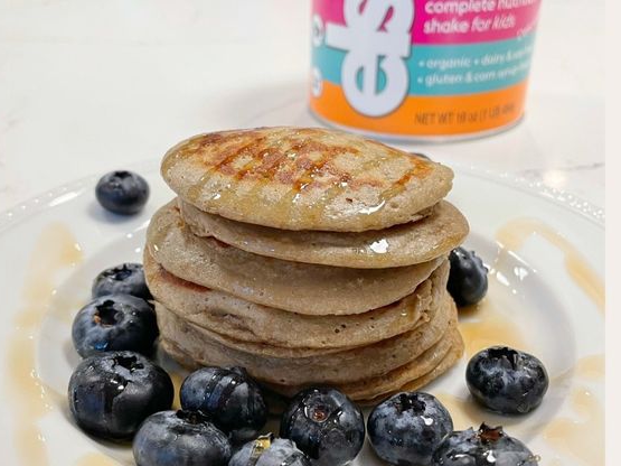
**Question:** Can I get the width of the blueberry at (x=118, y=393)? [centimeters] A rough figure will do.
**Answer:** Something like 2 cm.

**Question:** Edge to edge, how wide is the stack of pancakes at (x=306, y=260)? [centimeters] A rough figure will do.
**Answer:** 6 cm

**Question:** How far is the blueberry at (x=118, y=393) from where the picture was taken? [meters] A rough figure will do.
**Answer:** Somewhere near 0.22 m.

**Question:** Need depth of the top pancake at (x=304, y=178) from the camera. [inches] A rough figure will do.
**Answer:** The top pancake at (x=304, y=178) sits about 9 in away.

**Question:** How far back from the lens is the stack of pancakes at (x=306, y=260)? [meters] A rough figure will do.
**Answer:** Somewhere near 0.22 m.

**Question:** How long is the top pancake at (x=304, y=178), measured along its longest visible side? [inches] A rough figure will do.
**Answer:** Roughly 2 in.

